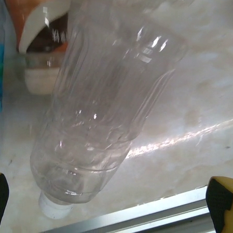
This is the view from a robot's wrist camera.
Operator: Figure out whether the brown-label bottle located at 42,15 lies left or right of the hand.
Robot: Left.
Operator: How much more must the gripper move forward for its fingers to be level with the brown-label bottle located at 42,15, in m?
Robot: 0.068 meters.
